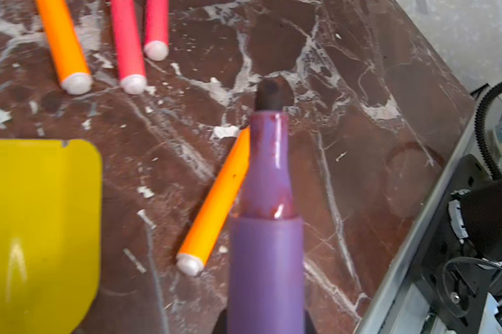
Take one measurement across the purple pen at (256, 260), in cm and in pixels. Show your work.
Actual span ≈ 1.4 cm
Edge pixels: (229, 260), (303, 260)
Span in pixels = 303 - 229 = 74 px
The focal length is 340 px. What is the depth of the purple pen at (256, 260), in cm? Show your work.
Distance from the camera = focal length · actual span / span in pixels = 340 · 1.4 / 74 = 6.4 cm
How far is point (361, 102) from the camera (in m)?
0.351
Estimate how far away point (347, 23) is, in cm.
41.3
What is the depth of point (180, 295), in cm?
18.2
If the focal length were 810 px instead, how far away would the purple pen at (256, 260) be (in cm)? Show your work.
Distance from the camera = focal length · actual span / span in pixels = 810 · 1.4 / 74 = 15.3 cm
